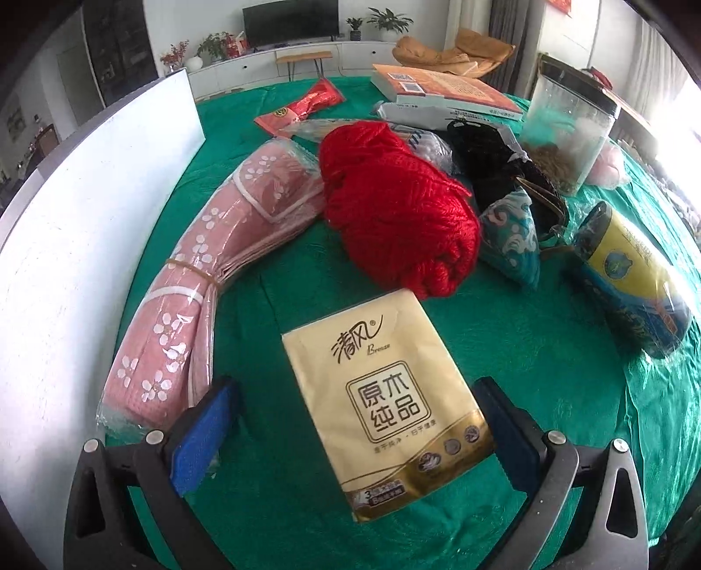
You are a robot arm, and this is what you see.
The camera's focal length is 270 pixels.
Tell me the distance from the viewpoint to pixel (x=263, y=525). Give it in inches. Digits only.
3.3

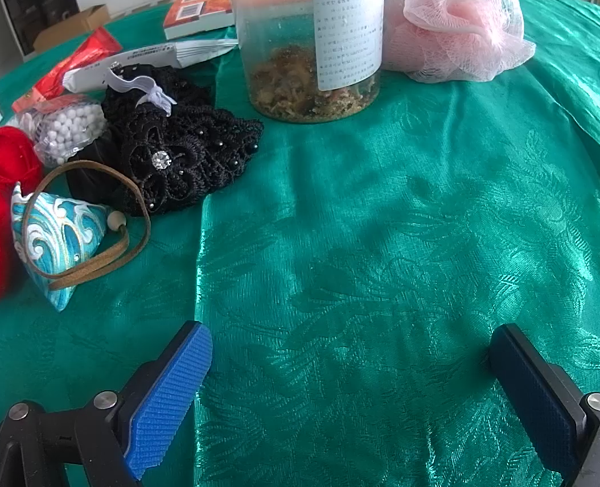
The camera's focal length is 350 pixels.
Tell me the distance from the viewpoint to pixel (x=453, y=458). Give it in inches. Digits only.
3.4

